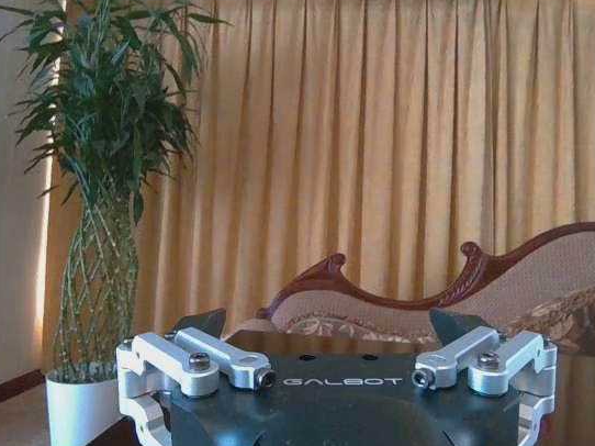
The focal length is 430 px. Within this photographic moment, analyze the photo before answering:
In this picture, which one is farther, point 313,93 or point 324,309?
point 313,93

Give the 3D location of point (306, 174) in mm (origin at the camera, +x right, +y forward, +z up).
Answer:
(54, 2431, 276)

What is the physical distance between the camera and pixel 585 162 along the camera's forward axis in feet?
7.326

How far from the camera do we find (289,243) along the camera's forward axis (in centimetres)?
243.8

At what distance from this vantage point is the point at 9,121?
2.297 metres

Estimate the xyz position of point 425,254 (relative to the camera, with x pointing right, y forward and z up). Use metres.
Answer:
(0.686, 2.302, -0.167)

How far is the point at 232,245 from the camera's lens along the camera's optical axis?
249.9 centimetres

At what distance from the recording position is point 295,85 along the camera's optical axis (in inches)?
96.28

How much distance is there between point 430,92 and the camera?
232.8 cm

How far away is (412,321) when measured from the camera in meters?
1.754

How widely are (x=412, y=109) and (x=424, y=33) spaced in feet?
1.413

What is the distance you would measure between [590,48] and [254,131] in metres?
1.880

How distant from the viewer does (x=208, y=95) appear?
250.9 centimetres

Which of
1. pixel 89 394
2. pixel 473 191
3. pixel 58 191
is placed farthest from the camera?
pixel 58 191

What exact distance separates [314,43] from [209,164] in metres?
0.915

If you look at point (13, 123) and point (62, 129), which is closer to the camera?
point (62, 129)

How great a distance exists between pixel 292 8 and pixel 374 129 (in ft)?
2.799

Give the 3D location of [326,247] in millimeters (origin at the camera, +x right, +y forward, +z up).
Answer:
(161, 2375, -134)

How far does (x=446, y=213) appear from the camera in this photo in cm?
227.2

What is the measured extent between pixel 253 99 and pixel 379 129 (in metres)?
0.740

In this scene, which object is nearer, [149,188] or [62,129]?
[62,129]

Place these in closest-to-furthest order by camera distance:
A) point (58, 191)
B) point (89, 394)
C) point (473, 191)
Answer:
point (89, 394), point (473, 191), point (58, 191)

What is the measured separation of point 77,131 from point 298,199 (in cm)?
115.3
